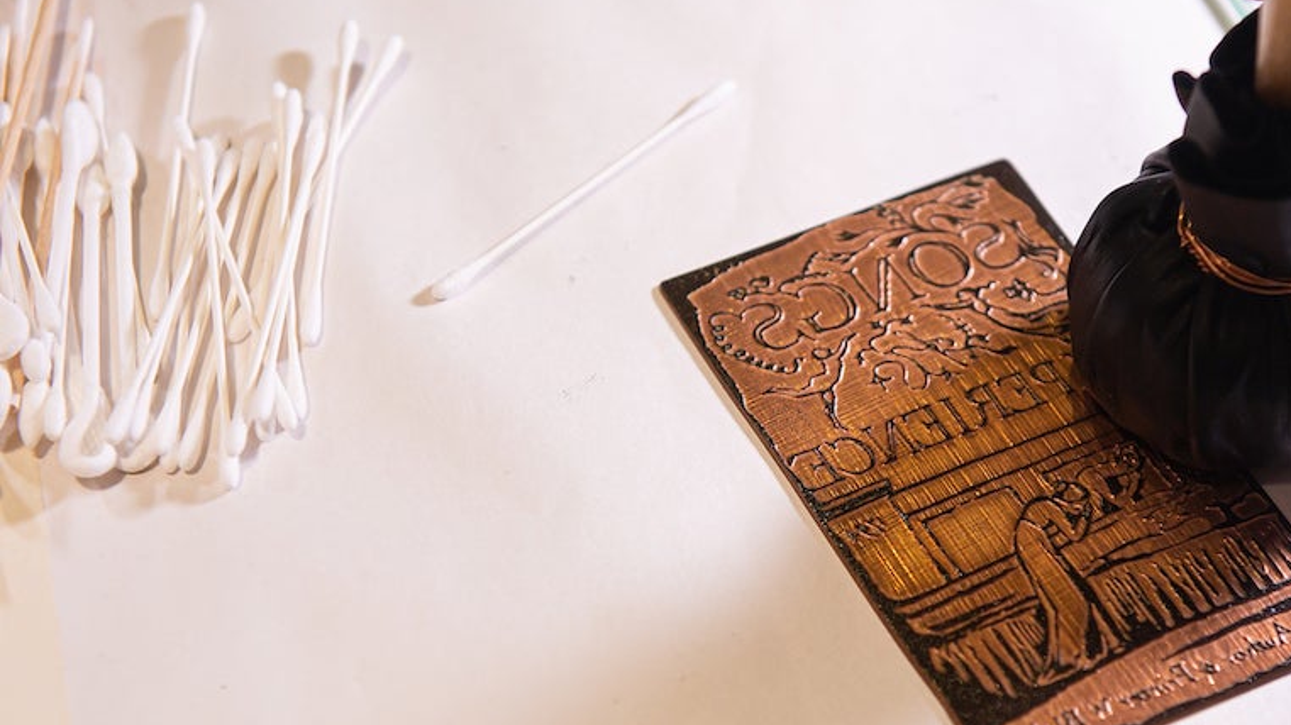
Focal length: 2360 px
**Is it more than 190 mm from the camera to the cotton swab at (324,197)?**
Yes.

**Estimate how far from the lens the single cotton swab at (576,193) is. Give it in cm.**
48.0 cm.

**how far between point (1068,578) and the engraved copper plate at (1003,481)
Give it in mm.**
24 mm.

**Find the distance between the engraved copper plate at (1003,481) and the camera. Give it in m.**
0.434 m.

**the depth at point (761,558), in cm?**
43.1 cm.

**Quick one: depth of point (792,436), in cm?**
44.4 cm.

